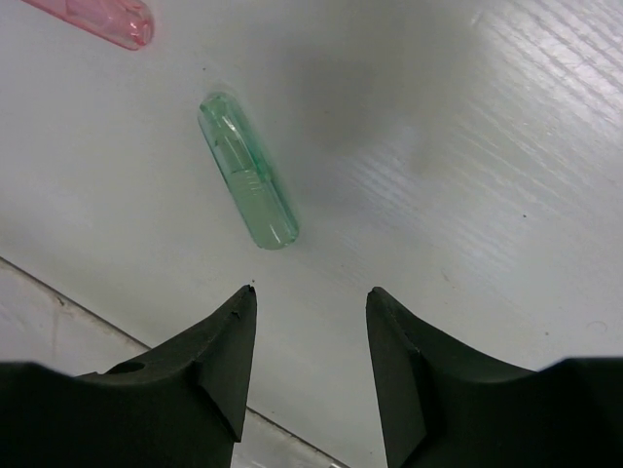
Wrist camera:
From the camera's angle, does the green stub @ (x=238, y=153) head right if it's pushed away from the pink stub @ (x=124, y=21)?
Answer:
yes
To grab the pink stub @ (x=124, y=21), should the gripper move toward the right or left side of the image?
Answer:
left
